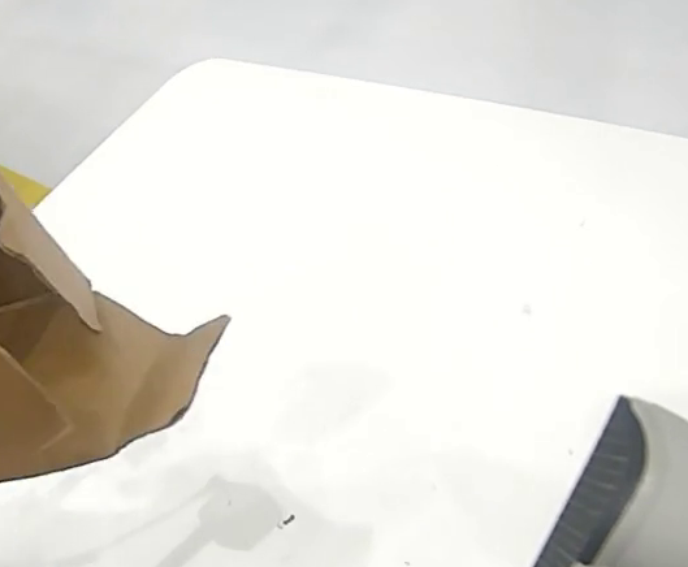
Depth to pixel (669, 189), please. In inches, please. About 19.1 inches.
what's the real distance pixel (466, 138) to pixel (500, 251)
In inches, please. About 5.2 inches.
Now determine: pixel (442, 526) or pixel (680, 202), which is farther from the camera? Pixel (680, 202).
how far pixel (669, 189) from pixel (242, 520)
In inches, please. About 14.4 inches.
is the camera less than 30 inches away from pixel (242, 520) Yep.
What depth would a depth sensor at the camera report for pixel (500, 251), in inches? About 18.9 inches.
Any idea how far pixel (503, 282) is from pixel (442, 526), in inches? About 7.1 inches.
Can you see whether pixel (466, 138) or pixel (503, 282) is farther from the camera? Pixel (466, 138).
